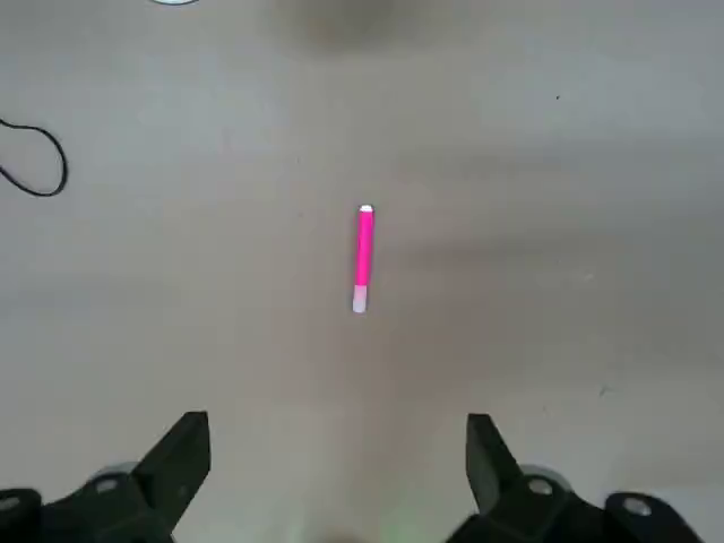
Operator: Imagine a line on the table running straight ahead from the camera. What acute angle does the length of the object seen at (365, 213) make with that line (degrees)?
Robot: 8
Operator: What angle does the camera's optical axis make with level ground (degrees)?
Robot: 73
